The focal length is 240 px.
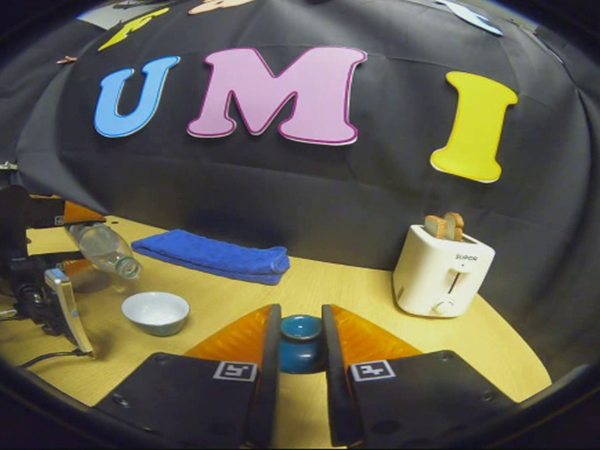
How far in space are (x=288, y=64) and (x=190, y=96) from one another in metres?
0.247

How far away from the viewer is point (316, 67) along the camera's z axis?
366 millimetres

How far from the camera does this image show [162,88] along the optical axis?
41.8 cm

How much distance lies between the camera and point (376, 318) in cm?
32.9

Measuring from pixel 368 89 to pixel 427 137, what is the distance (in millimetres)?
156

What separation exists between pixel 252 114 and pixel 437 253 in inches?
17.54

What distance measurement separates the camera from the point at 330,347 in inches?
3.53

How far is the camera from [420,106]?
35.7 centimetres

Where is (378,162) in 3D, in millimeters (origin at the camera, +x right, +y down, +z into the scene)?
(152, -140, 427)

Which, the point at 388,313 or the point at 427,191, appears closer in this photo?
the point at 388,313

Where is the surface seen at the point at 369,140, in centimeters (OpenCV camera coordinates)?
(13.4, -18.6, 41.3)

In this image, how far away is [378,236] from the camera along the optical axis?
491 millimetres

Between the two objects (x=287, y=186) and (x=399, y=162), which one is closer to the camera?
(x=399, y=162)

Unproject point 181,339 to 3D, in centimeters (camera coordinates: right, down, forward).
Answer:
(-14.5, 15.7, 22.5)

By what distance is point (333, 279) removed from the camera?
460mm

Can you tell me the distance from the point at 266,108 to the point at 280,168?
15.0cm

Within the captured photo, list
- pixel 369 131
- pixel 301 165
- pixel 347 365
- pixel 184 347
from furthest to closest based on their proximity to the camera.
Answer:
pixel 301 165
pixel 369 131
pixel 184 347
pixel 347 365

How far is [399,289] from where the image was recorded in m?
0.374

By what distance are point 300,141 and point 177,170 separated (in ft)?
1.042

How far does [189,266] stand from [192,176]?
0.248 metres

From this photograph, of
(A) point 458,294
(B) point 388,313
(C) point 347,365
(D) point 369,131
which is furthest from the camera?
(D) point 369,131

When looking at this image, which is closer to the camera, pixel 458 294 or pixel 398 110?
pixel 458 294

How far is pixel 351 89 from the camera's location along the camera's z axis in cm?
37.5
